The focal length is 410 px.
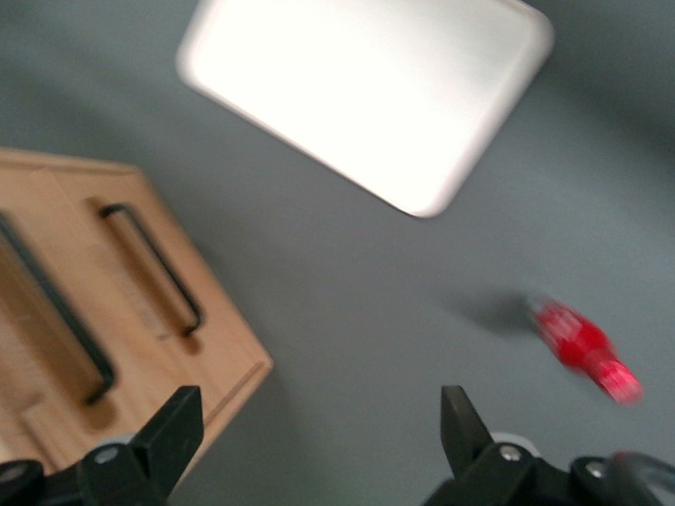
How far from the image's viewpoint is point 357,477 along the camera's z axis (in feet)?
1.877

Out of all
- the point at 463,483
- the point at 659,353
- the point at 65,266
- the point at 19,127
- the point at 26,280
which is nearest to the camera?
the point at 463,483

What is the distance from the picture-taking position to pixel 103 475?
0.089 meters

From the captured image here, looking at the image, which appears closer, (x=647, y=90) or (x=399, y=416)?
(x=647, y=90)

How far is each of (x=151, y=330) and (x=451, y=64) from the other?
1.452 ft

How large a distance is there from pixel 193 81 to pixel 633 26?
52.0cm

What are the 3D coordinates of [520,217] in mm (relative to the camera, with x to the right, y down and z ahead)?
(214, -43, 487)

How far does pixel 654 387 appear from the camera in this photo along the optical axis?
490 millimetres

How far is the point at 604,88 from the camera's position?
1.488 ft

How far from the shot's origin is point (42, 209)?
368 millimetres

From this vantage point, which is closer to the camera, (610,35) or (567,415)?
(610,35)

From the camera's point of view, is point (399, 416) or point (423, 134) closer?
point (423, 134)

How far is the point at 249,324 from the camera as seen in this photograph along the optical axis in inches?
22.24

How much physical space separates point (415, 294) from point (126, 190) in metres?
0.382

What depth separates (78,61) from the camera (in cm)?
54.7

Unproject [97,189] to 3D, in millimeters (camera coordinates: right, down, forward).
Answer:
(-272, -72, 448)

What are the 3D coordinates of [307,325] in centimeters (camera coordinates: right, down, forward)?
(-4.7, 9.7, 55.1)

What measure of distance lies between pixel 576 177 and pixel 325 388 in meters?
0.414

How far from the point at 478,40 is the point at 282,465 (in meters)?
0.620

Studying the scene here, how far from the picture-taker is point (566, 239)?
0.482 m

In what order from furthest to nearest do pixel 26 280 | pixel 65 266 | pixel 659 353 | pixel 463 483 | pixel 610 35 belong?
1. pixel 659 353
2. pixel 610 35
3. pixel 65 266
4. pixel 26 280
5. pixel 463 483

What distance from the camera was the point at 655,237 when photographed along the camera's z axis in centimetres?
46.6

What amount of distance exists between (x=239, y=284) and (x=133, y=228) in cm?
15.9
